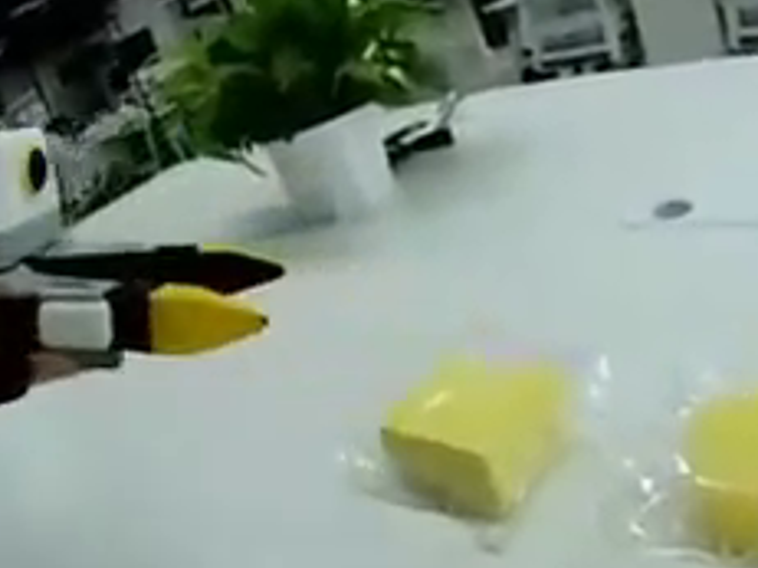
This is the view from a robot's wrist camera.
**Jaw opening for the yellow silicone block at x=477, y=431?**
The width across the yellow silicone block at x=477, y=431 works out to 9.7 cm.

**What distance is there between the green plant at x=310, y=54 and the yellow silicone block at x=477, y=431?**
A string stretched from the green plant at x=310, y=54 to the yellow silicone block at x=477, y=431 would measure 57.0 cm.

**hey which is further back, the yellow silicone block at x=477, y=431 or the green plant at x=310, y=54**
From the camera's viewpoint, the farther of the yellow silicone block at x=477, y=431 and the green plant at x=310, y=54 is the green plant.

